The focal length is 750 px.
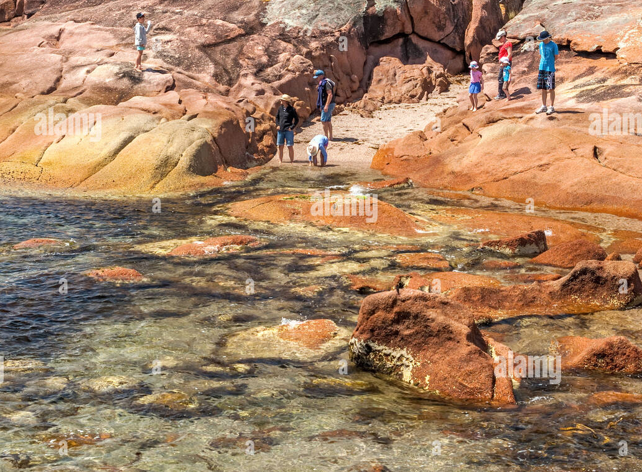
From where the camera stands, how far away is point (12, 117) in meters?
16.3

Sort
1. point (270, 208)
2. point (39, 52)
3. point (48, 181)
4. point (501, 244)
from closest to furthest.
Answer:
point (501, 244) → point (270, 208) → point (48, 181) → point (39, 52)

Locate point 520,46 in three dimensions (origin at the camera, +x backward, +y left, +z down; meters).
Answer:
(-19.06, -5.13, -4.88)

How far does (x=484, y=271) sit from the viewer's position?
9146 mm

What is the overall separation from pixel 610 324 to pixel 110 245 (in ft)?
21.7

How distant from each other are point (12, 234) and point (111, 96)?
7.14 m

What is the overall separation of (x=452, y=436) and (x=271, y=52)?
52.8 ft

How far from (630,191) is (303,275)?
21.3 feet

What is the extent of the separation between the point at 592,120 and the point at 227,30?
33.2 ft

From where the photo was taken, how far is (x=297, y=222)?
11720 mm

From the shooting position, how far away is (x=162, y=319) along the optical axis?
750 centimetres

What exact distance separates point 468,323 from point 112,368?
3003mm

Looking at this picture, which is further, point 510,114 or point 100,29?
point 100,29

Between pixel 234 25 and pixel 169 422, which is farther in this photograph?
pixel 234 25

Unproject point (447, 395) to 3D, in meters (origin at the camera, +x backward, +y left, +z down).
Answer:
(-5.91, -1.01, 1.26)

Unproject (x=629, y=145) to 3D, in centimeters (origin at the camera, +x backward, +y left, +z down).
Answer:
(-1337, -558, -165)

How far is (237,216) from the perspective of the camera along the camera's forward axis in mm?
12196

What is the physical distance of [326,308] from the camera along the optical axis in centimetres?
793

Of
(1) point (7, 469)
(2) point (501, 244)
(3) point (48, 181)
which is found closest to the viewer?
(1) point (7, 469)

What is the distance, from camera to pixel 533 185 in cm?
1353

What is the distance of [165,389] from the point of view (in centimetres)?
585

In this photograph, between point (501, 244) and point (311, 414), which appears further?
point (501, 244)

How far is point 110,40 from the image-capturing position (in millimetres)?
19405
